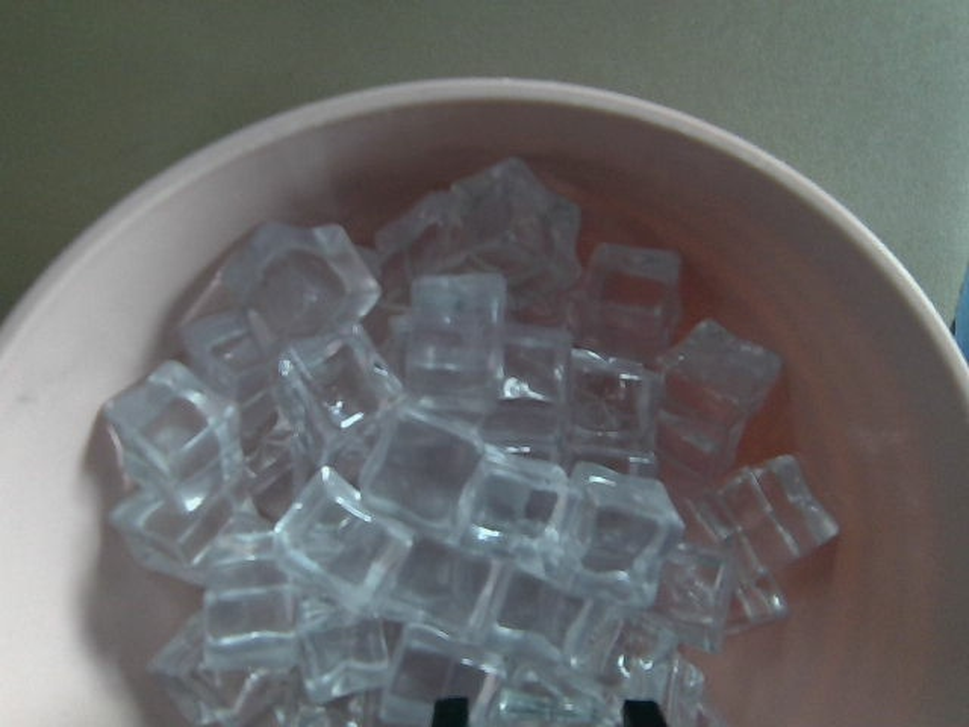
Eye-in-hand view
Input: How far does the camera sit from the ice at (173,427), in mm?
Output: 157 millimetres
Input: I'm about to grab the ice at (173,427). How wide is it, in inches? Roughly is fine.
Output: 1 inch
